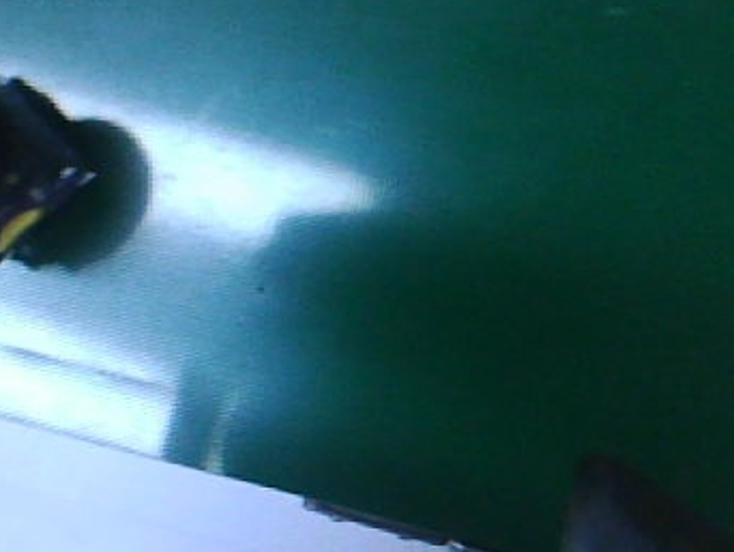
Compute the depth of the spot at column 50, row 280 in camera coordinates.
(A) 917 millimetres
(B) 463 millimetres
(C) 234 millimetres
C
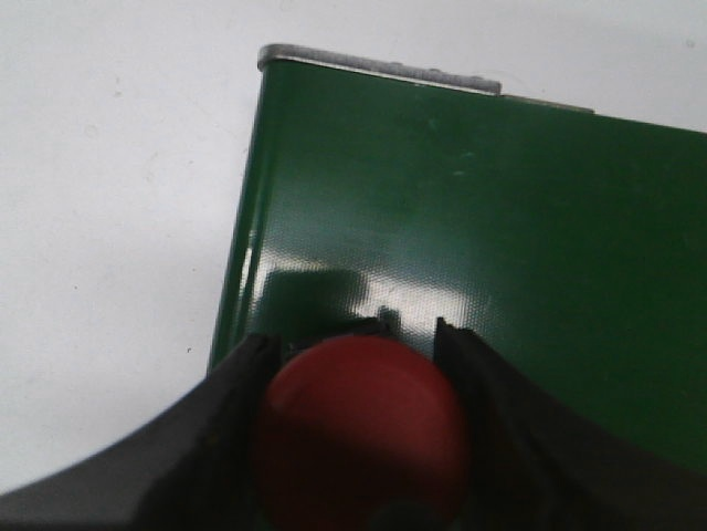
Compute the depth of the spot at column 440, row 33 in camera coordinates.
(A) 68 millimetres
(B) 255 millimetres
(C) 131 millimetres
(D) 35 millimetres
B
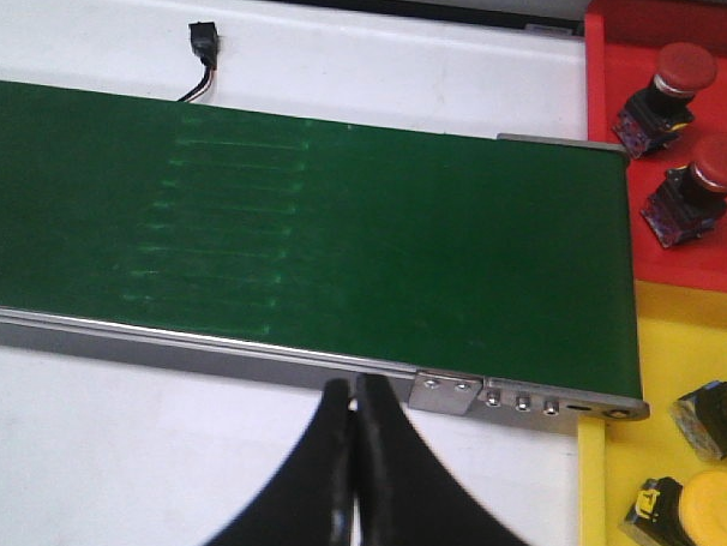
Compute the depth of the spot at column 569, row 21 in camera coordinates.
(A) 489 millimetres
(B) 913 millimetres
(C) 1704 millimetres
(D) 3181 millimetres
A
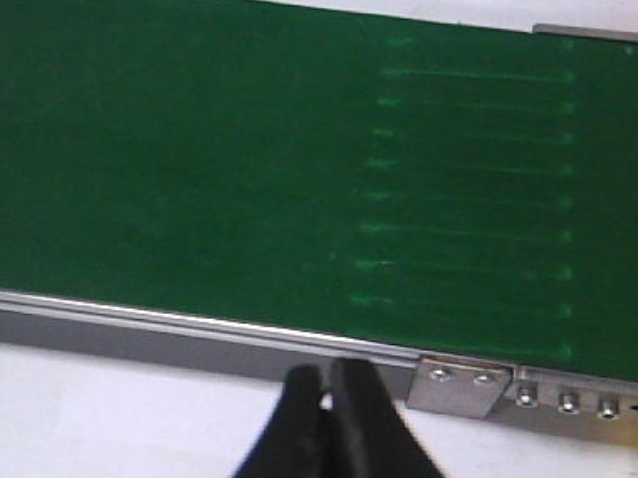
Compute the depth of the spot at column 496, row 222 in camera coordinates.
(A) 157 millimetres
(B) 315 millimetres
B
